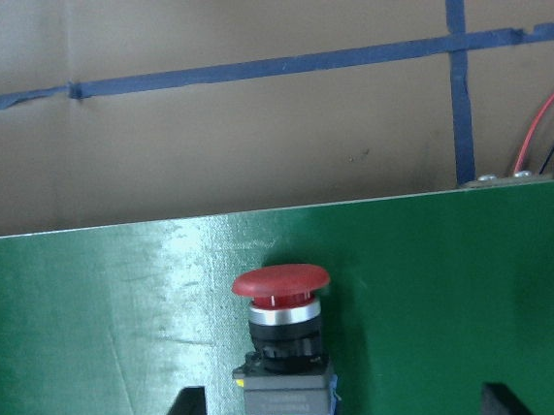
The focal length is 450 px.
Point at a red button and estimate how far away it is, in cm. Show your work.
Position in the image: (277, 286)
Endpoints: (234, 292), (329, 281)
Span in pixels = sqrt((329 - 234)^2 + (292 - 281)^2) = 96 px
Real span ≈ 4.0 cm
Distance from the camera = focal length * real span / span in pixels = 450 * 4.0 / 96 = 18.8 cm
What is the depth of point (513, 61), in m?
0.252
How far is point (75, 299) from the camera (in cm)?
21.6
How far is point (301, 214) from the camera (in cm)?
19.8
